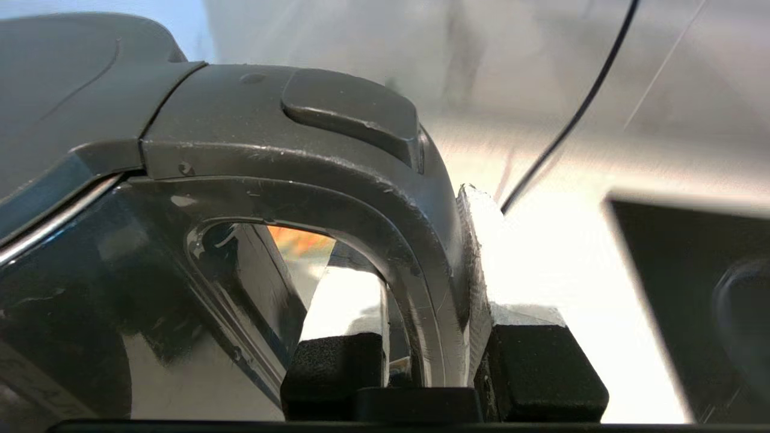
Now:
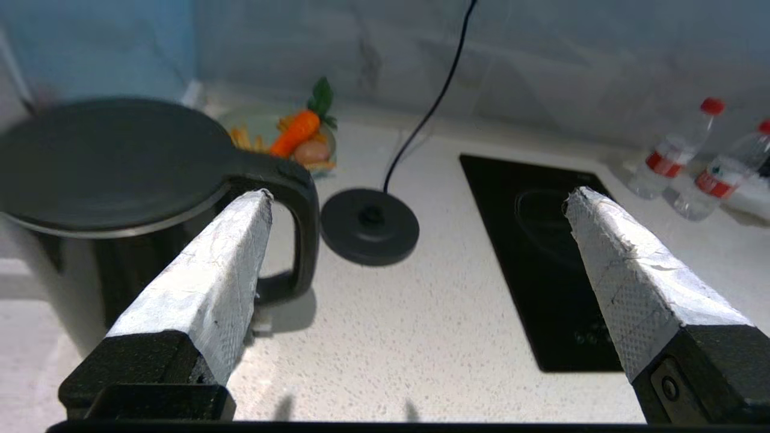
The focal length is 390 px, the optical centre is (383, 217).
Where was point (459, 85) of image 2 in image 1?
[614, 80]
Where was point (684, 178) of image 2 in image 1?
out of view
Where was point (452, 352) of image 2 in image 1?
out of view
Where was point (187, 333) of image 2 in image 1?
on the gripper
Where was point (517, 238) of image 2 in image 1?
[731, 379]
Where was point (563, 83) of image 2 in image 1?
out of view
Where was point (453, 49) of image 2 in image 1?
[609, 21]
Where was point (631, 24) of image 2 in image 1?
out of view
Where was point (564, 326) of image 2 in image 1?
out of view
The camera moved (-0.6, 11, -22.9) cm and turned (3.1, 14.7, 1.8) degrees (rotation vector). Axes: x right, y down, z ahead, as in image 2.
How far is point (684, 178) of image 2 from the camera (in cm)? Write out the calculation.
Same point in image 1: out of view, so can't triangulate
Depth ≈ 86.6 cm
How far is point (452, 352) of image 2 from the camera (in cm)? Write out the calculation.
Same point in image 1: out of view, so can't triangulate
Depth ≈ 43.2 cm
